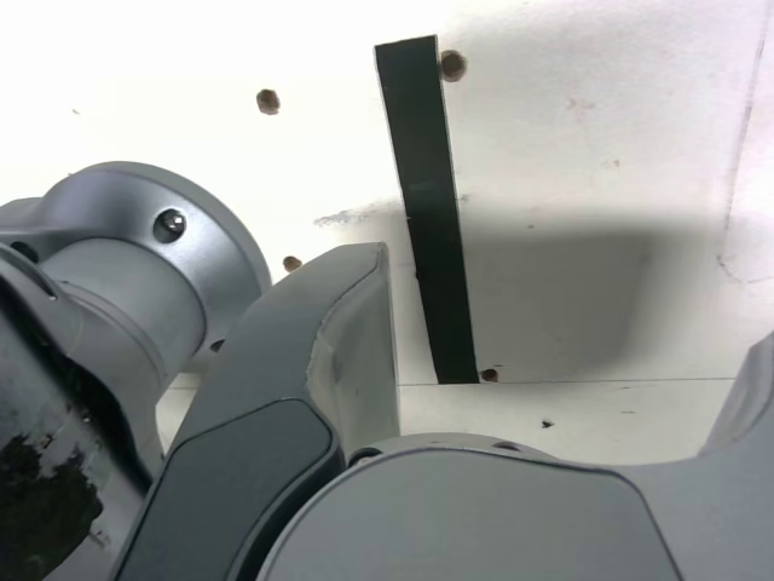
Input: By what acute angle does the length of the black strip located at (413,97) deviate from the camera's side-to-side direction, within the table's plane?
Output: around 79 degrees
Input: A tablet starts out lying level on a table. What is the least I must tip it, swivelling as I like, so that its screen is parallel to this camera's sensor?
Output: around 36 degrees
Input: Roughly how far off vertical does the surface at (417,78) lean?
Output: around 90 degrees
